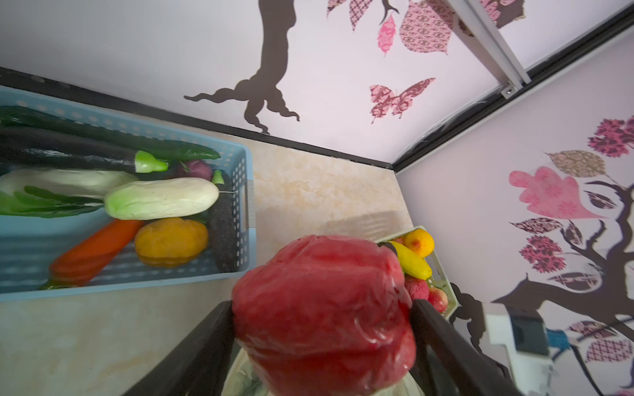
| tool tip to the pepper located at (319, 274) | 2.2cm |
